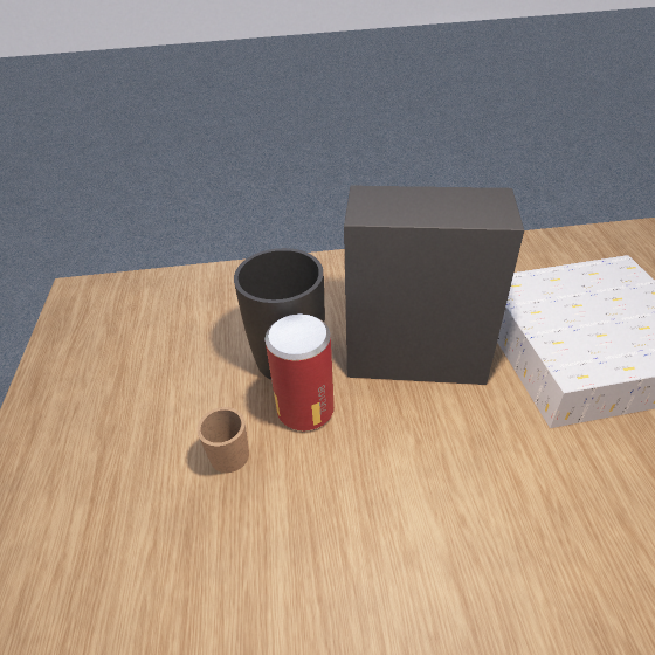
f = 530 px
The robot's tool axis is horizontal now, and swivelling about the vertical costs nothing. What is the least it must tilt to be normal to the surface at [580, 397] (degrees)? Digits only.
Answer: 0
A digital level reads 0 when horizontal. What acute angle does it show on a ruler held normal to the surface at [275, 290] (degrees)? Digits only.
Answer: 2
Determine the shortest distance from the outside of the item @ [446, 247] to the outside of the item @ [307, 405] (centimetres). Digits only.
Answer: 3.6
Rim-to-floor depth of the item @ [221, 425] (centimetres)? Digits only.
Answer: 5.0
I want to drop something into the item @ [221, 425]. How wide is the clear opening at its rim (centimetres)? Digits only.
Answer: 4.1
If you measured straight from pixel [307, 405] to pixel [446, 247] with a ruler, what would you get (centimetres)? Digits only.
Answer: 21.4
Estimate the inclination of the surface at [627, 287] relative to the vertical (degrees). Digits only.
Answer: 90
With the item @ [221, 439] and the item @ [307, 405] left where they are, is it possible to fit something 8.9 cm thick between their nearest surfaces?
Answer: nope
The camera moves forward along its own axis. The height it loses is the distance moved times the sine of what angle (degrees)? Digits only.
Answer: 43
